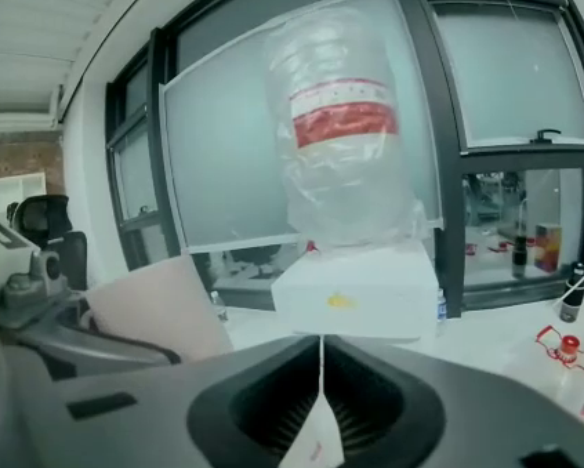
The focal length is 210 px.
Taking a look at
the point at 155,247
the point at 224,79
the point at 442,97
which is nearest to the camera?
the point at 442,97

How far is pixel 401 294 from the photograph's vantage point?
0.903 feet

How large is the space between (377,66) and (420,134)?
56.5cm

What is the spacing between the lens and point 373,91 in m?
0.282

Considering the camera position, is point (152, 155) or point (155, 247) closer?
point (152, 155)

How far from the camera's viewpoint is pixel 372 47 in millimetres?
274

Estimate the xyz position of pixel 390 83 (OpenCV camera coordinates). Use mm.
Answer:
(170, -275, 301)

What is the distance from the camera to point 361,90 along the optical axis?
27.9cm

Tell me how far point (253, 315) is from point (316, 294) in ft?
3.016

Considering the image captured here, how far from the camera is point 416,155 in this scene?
0.722 m

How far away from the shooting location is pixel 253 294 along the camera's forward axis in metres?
1.288

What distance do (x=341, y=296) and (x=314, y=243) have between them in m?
0.130

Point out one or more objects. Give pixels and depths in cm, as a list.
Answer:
- dispenser (356,289): 30.4 cm

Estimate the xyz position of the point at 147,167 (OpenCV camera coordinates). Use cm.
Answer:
(-114.6, -51.0, 145.6)

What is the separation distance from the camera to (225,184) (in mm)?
1153

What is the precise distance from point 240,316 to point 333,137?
1.117 metres

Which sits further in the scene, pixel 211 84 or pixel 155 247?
pixel 155 247

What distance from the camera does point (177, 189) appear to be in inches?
53.15
